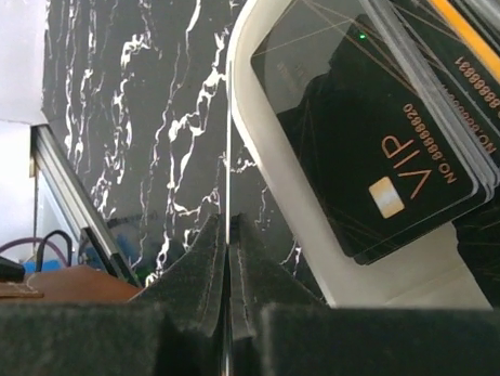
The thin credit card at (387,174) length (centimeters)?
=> 8.3 cm.
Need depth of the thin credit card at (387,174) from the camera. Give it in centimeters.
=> 14.1 cm.
